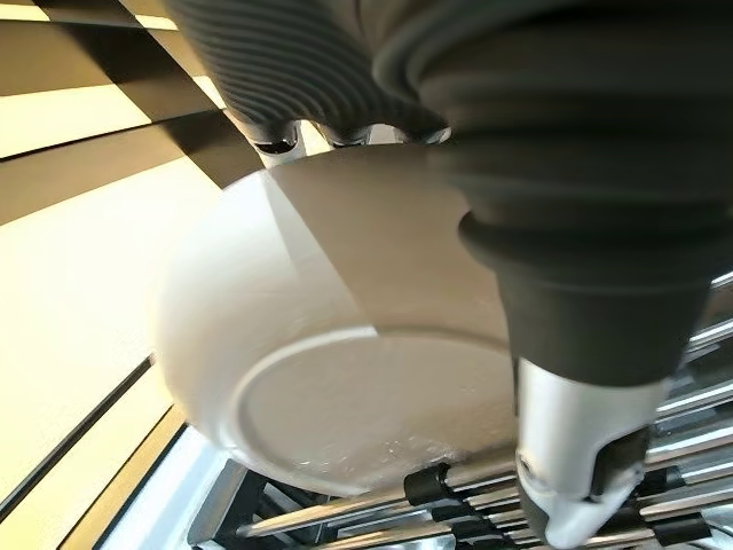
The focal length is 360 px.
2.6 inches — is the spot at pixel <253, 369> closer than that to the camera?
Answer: No
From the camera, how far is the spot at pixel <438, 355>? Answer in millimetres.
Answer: 112 millimetres
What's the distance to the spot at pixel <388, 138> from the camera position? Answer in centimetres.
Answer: 13.7 centimetres
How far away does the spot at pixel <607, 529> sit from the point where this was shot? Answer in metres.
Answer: 0.174 metres
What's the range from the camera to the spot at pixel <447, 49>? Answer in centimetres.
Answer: 4.8 centimetres
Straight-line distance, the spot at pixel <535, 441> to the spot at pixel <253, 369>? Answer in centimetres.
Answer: 8.4 centimetres
